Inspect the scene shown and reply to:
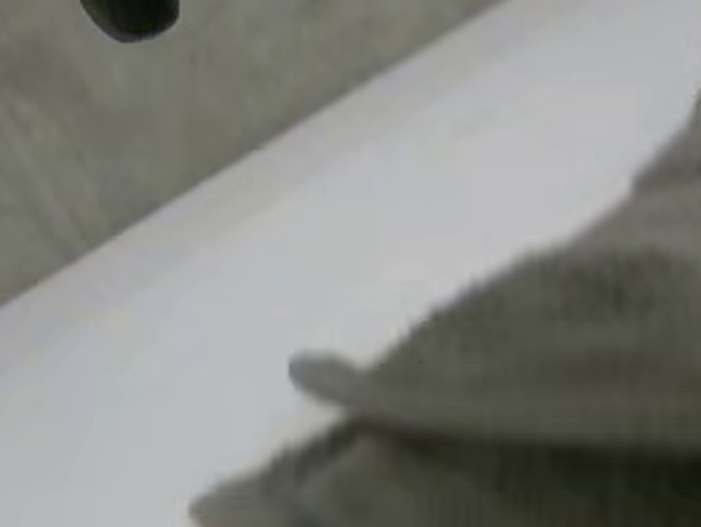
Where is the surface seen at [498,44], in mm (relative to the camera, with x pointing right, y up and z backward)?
(95, 140, -668)

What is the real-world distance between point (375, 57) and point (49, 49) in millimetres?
204

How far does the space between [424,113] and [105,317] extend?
0.206 m

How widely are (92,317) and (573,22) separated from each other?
0.328 metres

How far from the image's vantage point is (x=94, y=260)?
0.634m

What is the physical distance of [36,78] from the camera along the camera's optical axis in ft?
2.092

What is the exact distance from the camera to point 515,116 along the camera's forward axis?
0.543 metres

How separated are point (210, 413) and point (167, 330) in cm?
9.2

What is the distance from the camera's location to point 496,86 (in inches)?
23.45

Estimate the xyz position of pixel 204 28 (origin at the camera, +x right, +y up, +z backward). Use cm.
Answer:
(-8.6, 14.4, -67.4)

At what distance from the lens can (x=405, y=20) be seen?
2.395 feet

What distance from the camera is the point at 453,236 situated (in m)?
0.448

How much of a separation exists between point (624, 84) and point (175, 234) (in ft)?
0.859

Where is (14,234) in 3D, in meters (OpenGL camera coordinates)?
(-0.186, 0.016, -0.640)

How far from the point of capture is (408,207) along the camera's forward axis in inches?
19.51

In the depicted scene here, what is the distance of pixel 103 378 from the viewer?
0.478 meters

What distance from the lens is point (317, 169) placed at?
59.9 cm
